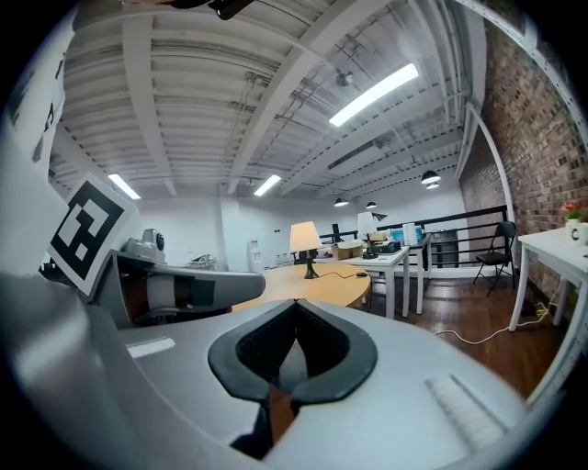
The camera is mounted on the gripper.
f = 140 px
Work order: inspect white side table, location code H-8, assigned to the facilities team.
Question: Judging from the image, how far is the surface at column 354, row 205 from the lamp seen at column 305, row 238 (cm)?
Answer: 542 cm

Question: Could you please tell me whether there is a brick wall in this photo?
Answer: Yes, there is a brick wall on the right.

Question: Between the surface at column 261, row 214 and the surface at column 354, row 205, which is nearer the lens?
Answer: the surface at column 261, row 214

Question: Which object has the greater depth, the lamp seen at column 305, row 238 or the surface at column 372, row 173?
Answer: the surface at column 372, row 173

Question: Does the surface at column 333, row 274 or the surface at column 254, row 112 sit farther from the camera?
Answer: the surface at column 254, row 112

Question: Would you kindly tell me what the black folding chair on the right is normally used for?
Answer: Sitting on

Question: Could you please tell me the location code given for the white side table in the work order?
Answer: H-8

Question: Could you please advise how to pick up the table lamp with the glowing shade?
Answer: Hold it by its base

